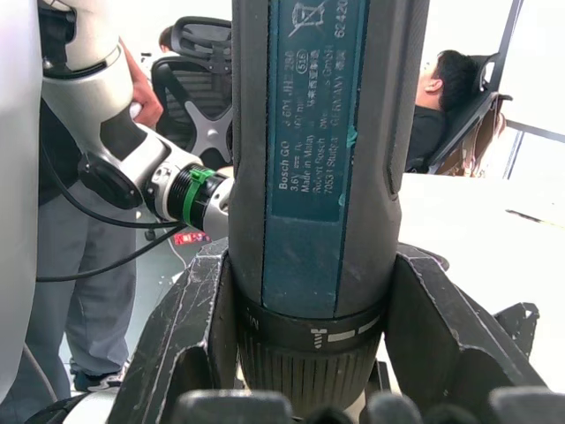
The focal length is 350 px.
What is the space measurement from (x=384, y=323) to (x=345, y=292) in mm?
21

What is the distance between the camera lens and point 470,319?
0.061 m

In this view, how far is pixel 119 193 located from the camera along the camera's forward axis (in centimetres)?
29.3

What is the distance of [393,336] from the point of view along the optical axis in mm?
80

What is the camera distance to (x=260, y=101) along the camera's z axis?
62 millimetres

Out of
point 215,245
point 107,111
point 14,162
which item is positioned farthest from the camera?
point 107,111

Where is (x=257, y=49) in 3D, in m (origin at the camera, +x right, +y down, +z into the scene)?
(-0.005, -0.028, 0.060)

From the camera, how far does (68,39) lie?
0.206m

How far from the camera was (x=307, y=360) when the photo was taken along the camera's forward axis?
77 mm

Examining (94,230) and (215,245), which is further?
(94,230)

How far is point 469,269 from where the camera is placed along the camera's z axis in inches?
15.28

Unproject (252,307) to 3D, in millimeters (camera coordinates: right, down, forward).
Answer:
(-7, 21, 75)

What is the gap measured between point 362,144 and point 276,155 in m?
0.015

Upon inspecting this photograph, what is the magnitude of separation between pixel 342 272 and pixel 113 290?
0.880 metres

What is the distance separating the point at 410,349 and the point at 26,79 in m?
0.200

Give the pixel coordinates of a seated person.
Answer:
[440, 98]

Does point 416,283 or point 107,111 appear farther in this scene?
point 107,111

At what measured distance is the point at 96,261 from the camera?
2.377ft
